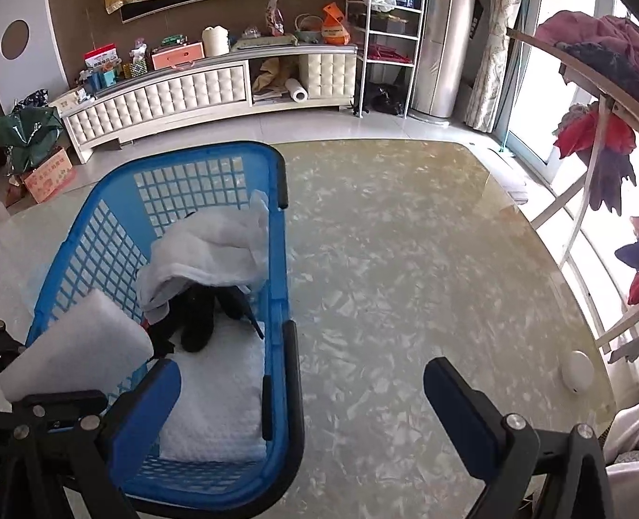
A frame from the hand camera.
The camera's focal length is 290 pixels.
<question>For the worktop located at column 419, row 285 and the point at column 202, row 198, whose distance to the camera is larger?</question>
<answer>the worktop located at column 419, row 285</answer>
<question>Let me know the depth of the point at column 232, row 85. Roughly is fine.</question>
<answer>128 centimeters</answer>
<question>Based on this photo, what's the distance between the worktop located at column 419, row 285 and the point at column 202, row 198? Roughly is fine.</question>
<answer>25 centimeters</answer>
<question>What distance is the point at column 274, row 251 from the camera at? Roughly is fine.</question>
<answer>17 centimeters</answer>
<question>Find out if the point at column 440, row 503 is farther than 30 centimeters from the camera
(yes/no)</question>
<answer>no</answer>
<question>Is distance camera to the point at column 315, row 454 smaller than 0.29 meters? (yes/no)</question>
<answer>yes</answer>
